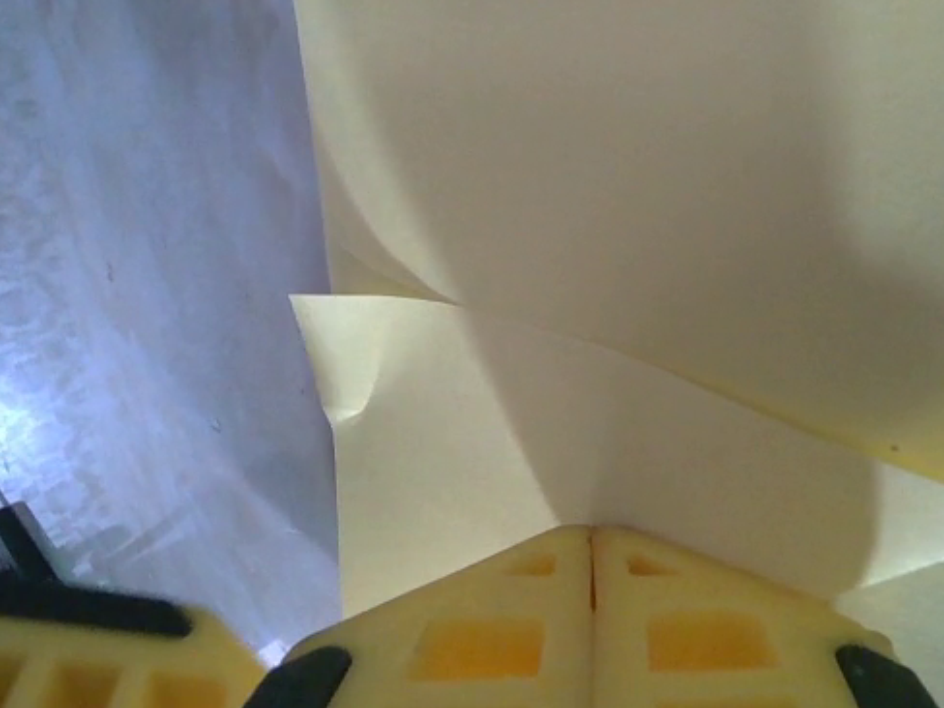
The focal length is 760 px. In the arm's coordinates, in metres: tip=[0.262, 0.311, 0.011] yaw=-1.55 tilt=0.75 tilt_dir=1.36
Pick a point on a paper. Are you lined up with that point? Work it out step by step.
Paper: pixel (739, 97)
Where the gripper would land, going straight down: (600, 559)
Offset right in the image: about 0.016 m
Offset up in the image: about 0.057 m
Image right, in the arm's axes = (cos(yaw), sin(yaw)) = (cos(-1.55), sin(-1.55)) = (0.021, -1.000)
Image up, in the arm's axes = (-sin(yaw), cos(yaw)) = (1.000, 0.021)
Move = offset right * image right + offset up * image up = 0.016 * (0.021, -1.000) + 0.057 * (1.000, 0.021) = (0.057, -0.015) m
Target = tip + move = (0.262, 0.311) + (0.057, -0.015) = (0.319, 0.296) m
Distance to move = sqrt(0.057^2 + (-0.015)^2) = 0.059 m
Lined up (within 0.02 m)? 0.059 >= 0.02, so no
